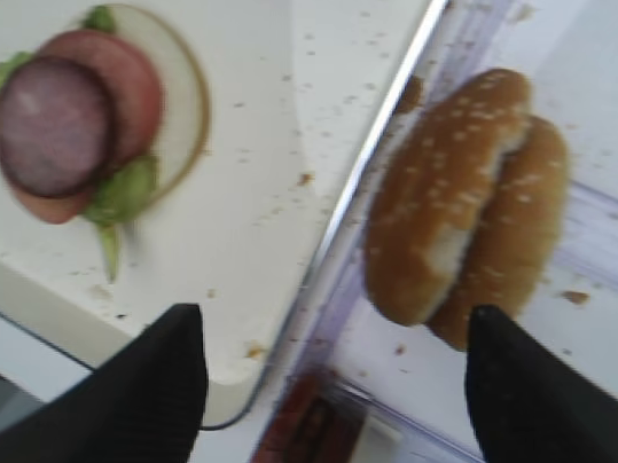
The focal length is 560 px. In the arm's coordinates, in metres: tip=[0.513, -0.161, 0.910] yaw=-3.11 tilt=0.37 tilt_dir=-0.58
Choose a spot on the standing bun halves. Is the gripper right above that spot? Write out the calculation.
Standing bun halves: at (464, 211)
Going straight down, the gripper lands at: (383, 279)
Offset right in the image ≈ 0.023 m
Offset up in the image ≈ 0.023 m
Image right, in the arm's axes = (cos(yaw), sin(yaw)) = (cos(-3.11), sin(-3.11)) = (-1.000, -0.032)
Image up, in the arm's axes = (-sin(yaw), cos(yaw)) = (0.032, -1.000)
Move = offset right × image right + offset up × image up = 0.023 × (-1.000, -0.032) + 0.023 × (0.032, -1.000) = (-0.022, -0.024) m
New position = tip + move = (0.513, -0.161) + (-0.022, -0.024) = (0.491, -0.185) m
Distance to move = √((-0.022)² + (-0.024)²) = 0.033 m
Lined up (within 0.02 m)? 0.033 ≥ 0.02, so no
